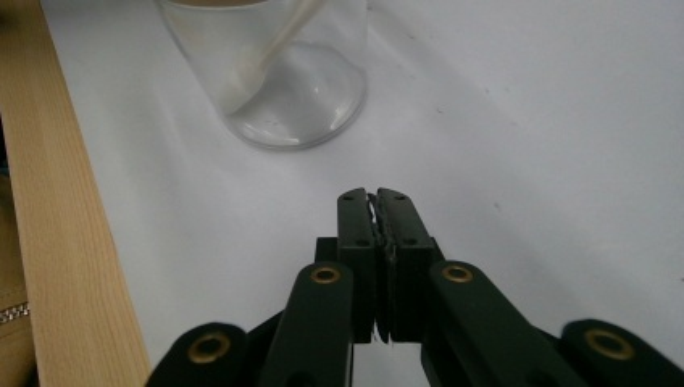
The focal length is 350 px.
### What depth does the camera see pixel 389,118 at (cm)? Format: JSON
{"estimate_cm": 17.0}

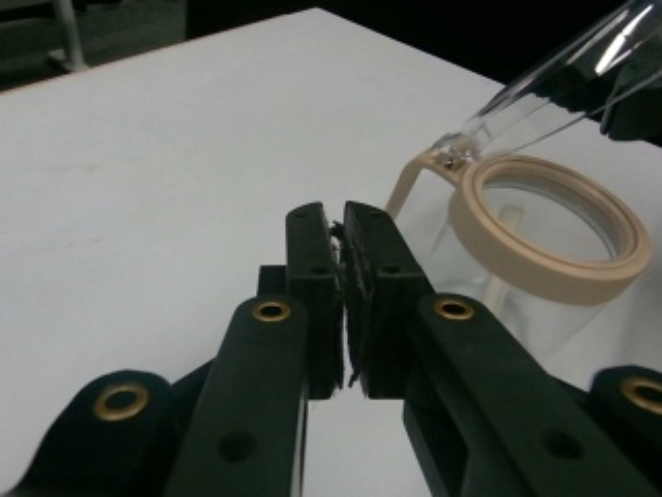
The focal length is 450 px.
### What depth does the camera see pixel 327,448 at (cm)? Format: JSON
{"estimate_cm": 19.8}

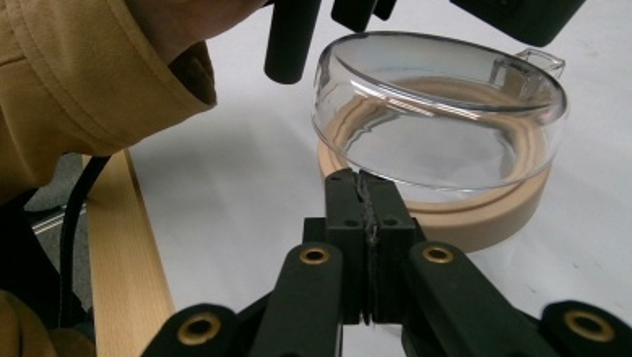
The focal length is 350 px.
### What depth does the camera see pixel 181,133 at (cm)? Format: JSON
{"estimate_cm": 30.6}

